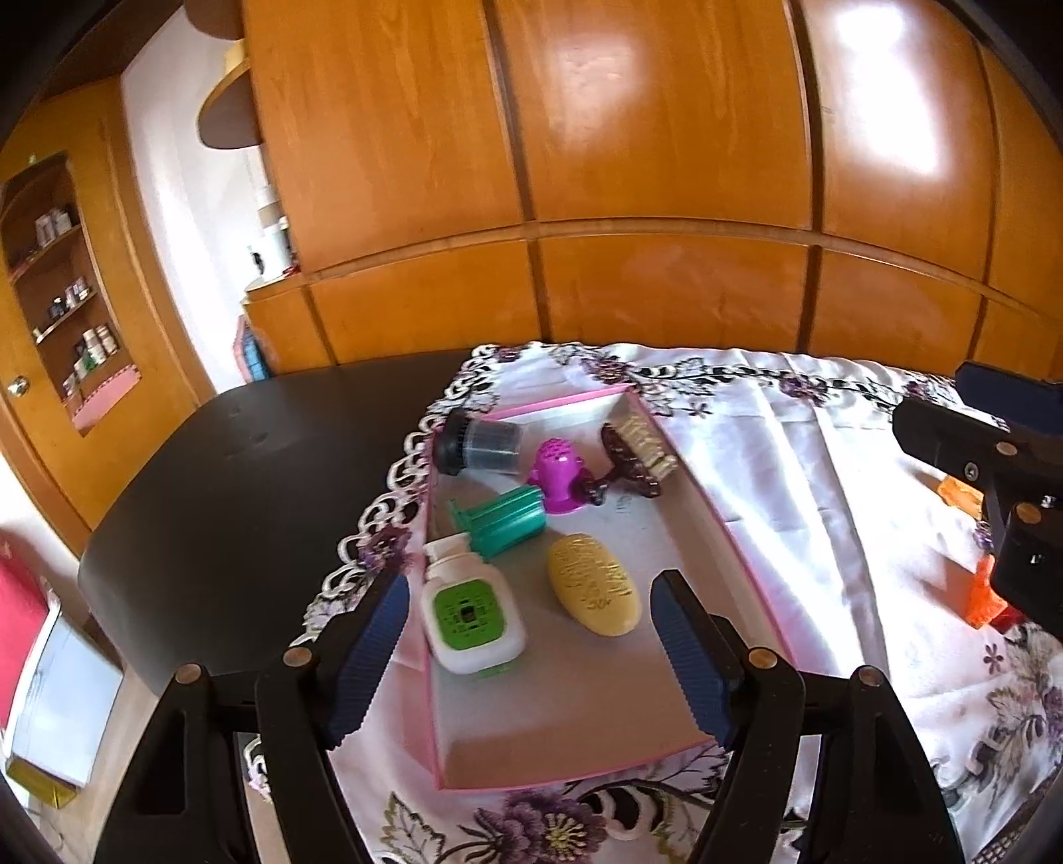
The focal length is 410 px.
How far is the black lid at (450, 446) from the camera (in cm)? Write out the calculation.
Physical size ≈ 5.4 cm
Edges: (447, 474), (454, 409)
Size in pixels = √((454 − 447)² + (474 − 409)²) = 65 px
Depth = focal length × physical size ÷ size in pixels = 410 × 5.4 ÷ 65 = 34.1 cm
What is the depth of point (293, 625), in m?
0.263
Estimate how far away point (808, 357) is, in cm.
43.9
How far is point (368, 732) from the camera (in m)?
0.194
